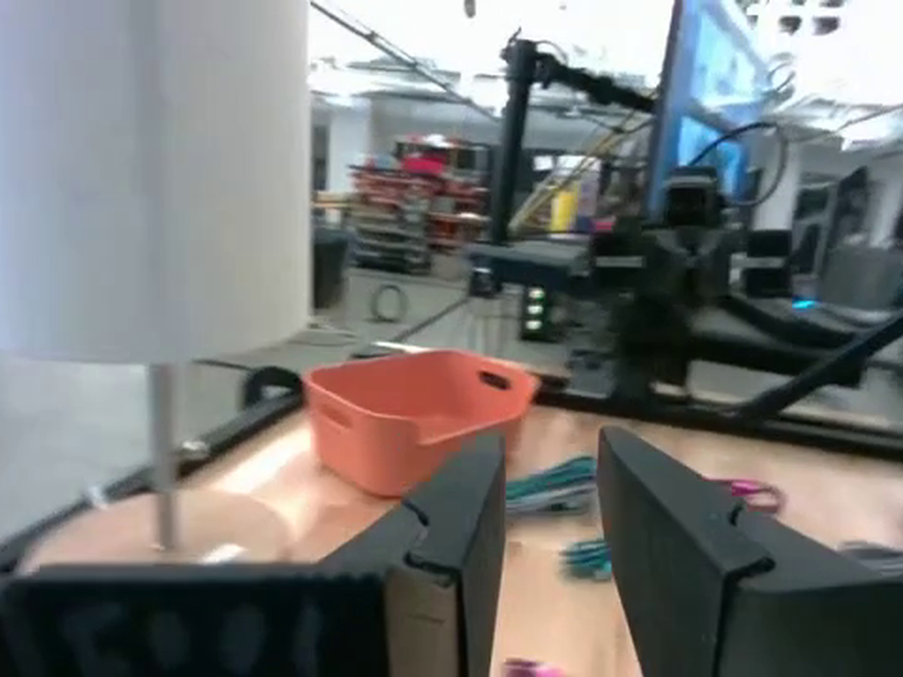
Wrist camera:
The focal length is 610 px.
Q1. Would cropping away the left half of this picture keep the lamp in view?
A1. No.

Q2. On a round trip from its current spot to the lamp and back, does the gripper's outbound leg head left in the camera view?
A2. Yes.

